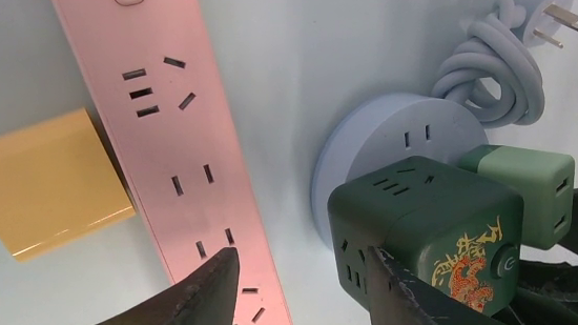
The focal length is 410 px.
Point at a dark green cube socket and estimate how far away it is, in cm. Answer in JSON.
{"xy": [428, 228], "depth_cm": 14.2}
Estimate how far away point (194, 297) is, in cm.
9.7
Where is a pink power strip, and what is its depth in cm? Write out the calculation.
Pixel: (176, 163)
Endpoints: (121, 168), (232, 122)
Size in pixels = √((232 - 121)² + (168 - 122)²) = 120 px
True size ≈ 4.4 cm
Depth = focal length × true size / size in pixels = 410 × 4.4 / 120 = 15.0 cm
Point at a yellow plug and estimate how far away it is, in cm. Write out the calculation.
Pixel: (44, 182)
Endpoints: (22, 129), (70, 242)
Size in pixels = √((70 - 22)² + (242 - 129)²) = 123 px
True size ≈ 4.1 cm
Depth = focal length × true size / size in pixels = 410 × 4.1 / 123 = 13.7 cm
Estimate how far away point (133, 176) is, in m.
0.15
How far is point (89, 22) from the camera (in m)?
0.13
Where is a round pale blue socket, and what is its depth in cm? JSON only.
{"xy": [405, 140], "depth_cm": 20.0}
